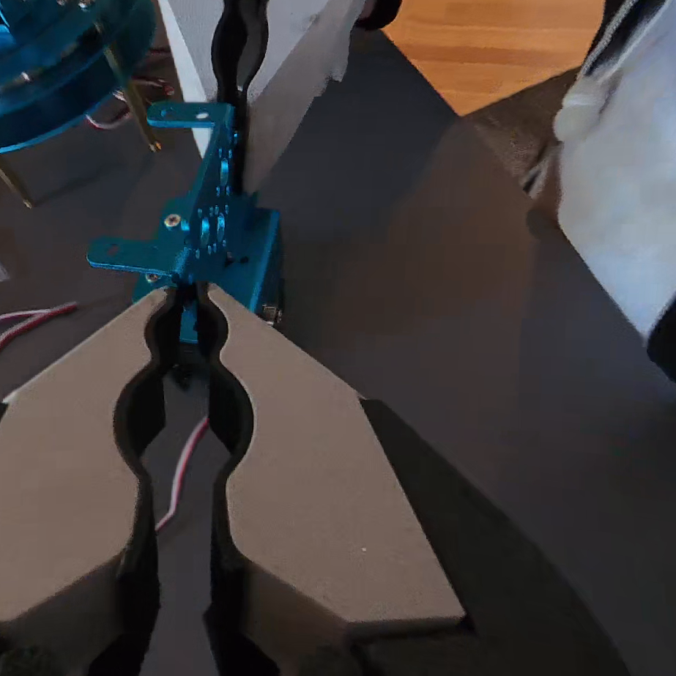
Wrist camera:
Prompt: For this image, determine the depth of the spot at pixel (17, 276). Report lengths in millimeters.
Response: 249 mm.

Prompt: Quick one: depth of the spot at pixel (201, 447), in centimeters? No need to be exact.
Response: 20 cm.

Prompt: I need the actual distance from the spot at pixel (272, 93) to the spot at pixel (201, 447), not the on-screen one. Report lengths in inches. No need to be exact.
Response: 5 in.

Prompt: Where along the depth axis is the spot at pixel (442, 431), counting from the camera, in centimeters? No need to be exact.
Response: 20 cm.

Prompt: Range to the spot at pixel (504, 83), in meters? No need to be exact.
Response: 1.80 m.

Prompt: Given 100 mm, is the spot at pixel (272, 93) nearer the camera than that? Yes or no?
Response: No.

